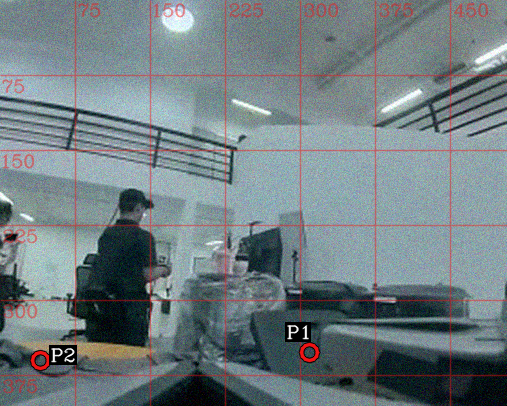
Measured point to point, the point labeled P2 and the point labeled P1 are 0.92m apart.
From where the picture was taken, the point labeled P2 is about 0.56m away.
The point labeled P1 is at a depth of 0.97m.
